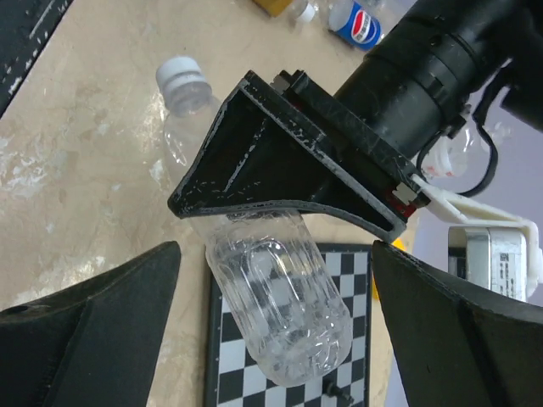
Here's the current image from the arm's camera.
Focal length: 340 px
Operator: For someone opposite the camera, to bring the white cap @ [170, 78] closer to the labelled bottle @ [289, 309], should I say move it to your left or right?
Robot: left
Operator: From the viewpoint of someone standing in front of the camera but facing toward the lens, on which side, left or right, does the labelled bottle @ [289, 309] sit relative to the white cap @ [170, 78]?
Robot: left
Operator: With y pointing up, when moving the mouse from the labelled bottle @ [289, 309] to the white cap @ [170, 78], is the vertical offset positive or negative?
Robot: positive
